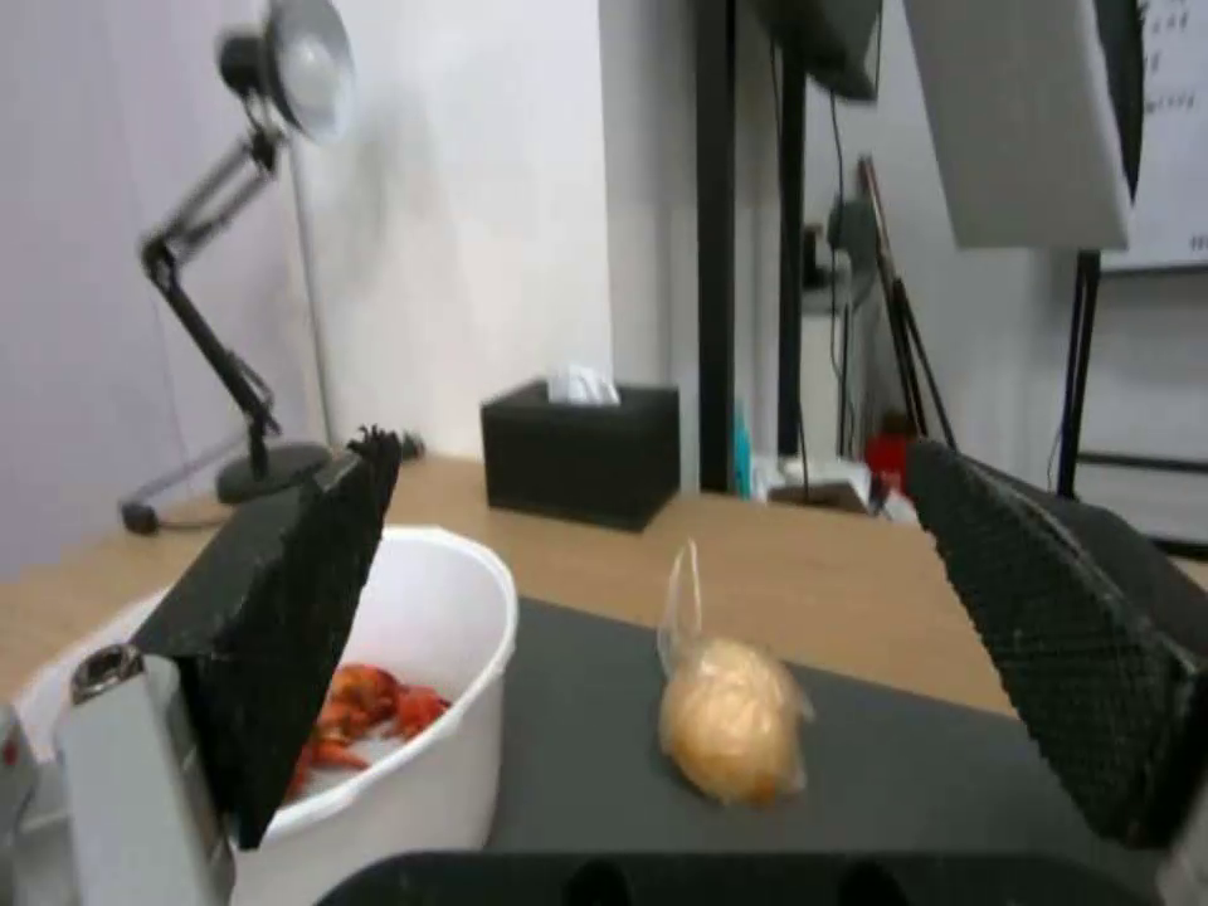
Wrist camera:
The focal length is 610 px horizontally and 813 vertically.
max dimension of the black tissue box located at column 585, row 463: 0.225 m
